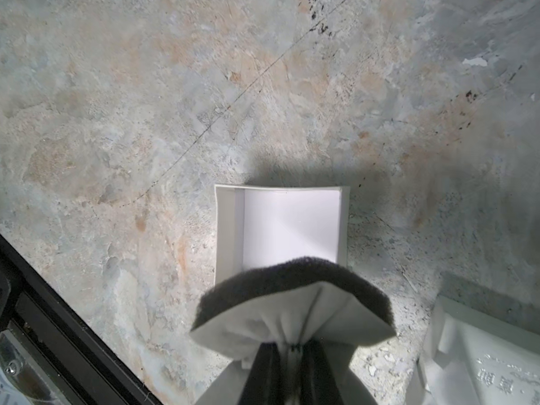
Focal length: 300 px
**Which half of the picture would contain the ribboned lid @ (x=523, y=380), right or left, after a flip that keeps the left and right edges where they are?
(a) left (b) right**
(b) right

**After mirroring the image left-to-right, on which side of the gripper, right or left, would the ribboned lid @ (x=523, y=380) sit?
(a) left (b) right**
(a) left

